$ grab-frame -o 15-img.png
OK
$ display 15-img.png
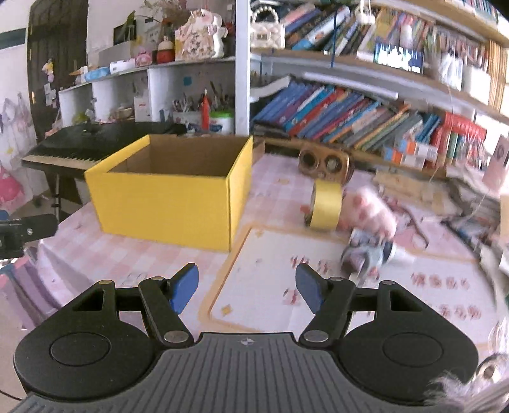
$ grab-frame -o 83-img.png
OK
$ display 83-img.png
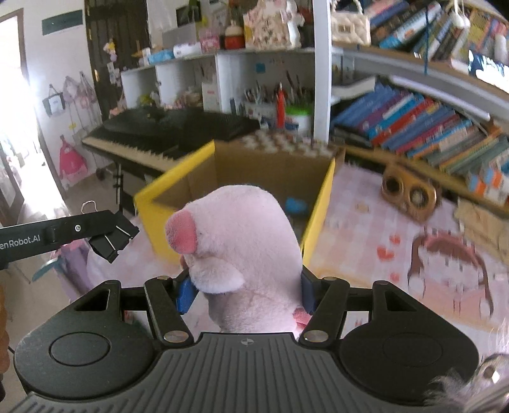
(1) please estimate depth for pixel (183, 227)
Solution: 102 millimetres
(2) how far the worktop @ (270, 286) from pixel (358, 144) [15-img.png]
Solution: 602 millimetres
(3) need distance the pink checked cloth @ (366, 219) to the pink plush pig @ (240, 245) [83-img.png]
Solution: 391 millimetres
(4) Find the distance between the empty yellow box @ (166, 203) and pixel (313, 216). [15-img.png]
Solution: 216 millimetres
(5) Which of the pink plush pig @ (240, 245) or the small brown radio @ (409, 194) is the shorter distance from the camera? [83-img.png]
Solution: the pink plush pig
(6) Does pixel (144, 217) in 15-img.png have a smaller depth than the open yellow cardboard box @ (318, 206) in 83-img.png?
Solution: no
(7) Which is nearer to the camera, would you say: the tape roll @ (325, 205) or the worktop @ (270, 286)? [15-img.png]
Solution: the worktop
